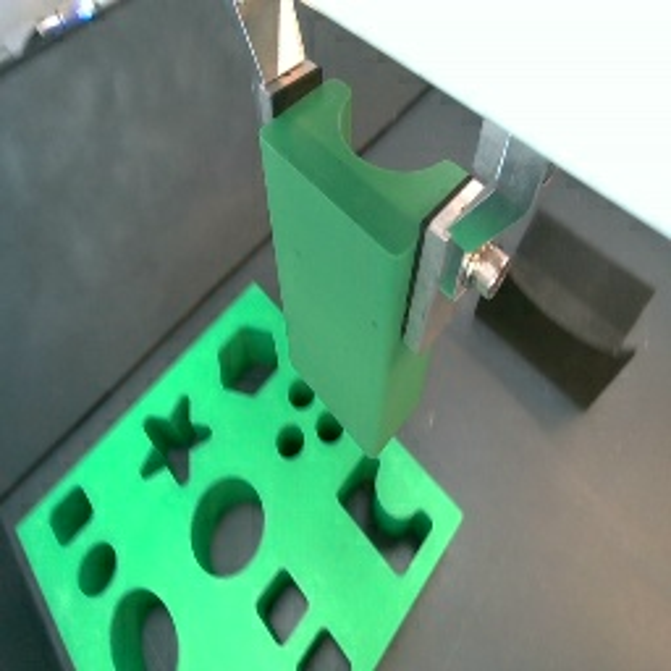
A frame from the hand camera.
depth diff the spot at pixel (226, 336) - the spot at pixel (509, 22): 29.1 cm.
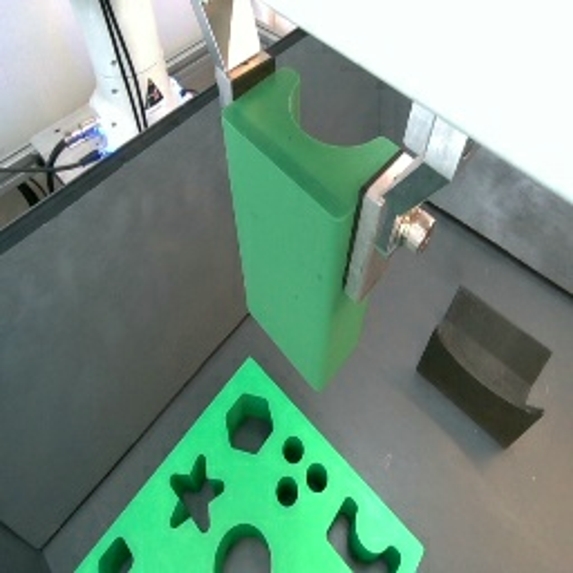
depth diff the spot at pixel (57, 453) - the spot at pixel (202, 19): 24.3 cm.
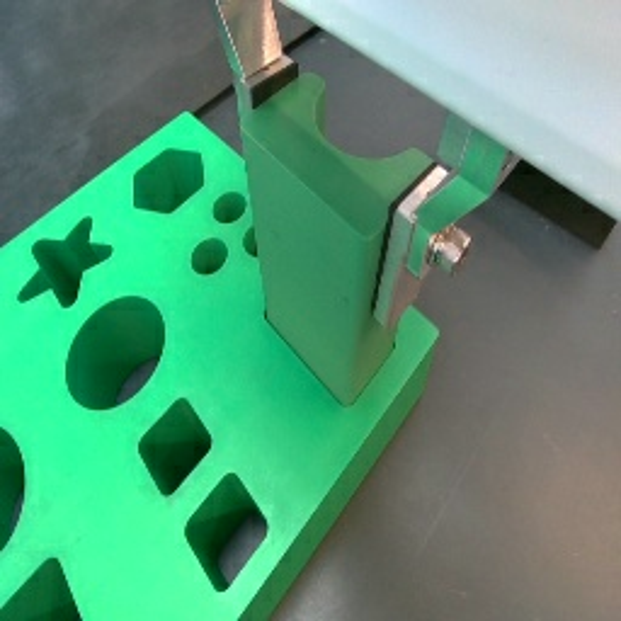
depth diff the spot at pixel (202, 202) - the spot at pixel (229, 365): 5.4 cm.
